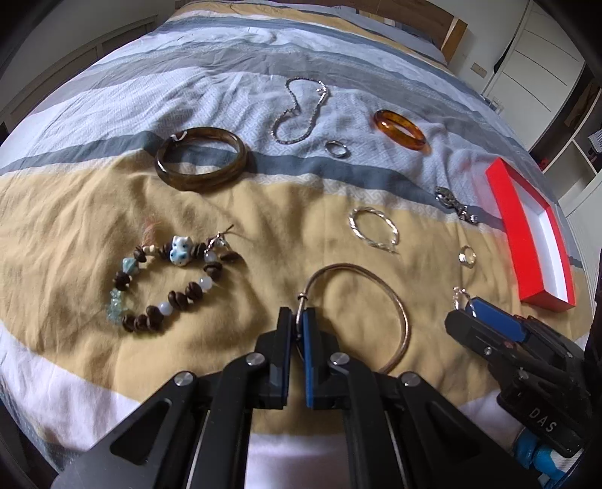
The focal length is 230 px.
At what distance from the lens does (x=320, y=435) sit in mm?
92

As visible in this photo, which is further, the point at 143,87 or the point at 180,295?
the point at 143,87

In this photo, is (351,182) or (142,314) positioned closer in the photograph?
(142,314)

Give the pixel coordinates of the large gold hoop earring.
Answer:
(391, 301)

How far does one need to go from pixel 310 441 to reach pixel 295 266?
0.329 feet

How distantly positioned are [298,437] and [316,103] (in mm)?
302

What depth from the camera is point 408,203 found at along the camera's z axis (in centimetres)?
17.9

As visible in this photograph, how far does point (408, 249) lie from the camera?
15.5 cm

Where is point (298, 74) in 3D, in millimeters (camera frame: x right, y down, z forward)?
(1, -265, 267)

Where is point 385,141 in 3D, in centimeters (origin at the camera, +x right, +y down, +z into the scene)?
(9.5, -12.1, 21.7)

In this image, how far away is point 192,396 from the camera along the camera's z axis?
0.199ft

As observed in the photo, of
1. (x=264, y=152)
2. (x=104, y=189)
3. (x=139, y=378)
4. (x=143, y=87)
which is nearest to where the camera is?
(x=139, y=378)

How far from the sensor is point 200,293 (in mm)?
115

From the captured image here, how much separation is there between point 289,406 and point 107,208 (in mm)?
169

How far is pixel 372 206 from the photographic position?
0.17 meters

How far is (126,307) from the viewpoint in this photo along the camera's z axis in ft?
0.34

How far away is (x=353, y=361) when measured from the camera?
0.08 meters

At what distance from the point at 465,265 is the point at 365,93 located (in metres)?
0.27
